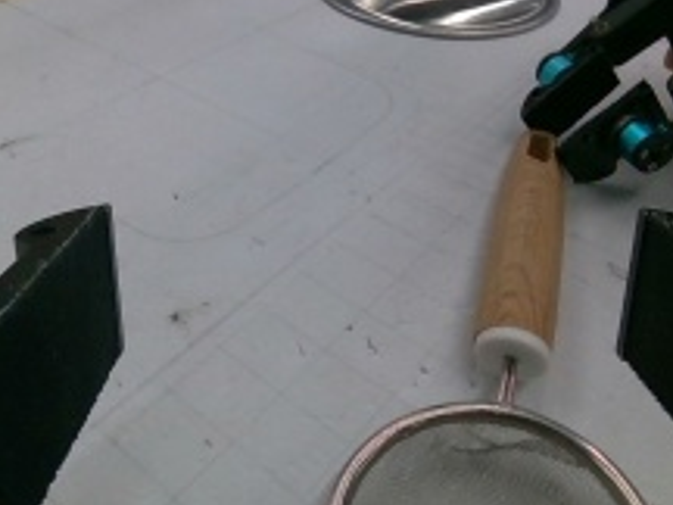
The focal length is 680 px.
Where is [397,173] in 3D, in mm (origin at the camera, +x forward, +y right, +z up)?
(268, 24, 32)

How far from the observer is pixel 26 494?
0.248ft

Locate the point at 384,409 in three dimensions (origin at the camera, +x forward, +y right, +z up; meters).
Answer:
(0.189, 0.013, -0.043)

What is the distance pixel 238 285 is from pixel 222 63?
148 mm

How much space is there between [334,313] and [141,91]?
154mm

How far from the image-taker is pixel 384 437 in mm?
176

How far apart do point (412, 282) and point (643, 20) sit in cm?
14.2

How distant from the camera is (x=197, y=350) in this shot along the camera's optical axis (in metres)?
0.20

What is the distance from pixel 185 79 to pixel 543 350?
20.7cm

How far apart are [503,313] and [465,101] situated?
0.15 metres

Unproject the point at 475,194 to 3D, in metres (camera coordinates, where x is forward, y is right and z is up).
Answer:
(0.261, 0.053, 0.022)

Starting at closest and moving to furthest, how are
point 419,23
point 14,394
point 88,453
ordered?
1. point 14,394
2. point 88,453
3. point 419,23

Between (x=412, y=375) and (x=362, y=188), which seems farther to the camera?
(x=362, y=188)

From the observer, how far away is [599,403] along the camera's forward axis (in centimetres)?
19.5

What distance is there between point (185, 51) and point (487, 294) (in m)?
0.21

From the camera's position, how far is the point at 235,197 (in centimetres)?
25.0

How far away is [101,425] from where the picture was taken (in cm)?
17.8

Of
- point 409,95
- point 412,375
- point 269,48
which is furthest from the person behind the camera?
point 269,48

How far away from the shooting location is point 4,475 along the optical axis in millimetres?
71

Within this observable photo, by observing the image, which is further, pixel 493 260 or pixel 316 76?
pixel 316 76

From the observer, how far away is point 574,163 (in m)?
0.25

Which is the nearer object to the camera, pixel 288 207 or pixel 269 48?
pixel 288 207

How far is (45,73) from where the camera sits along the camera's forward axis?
12.05 inches
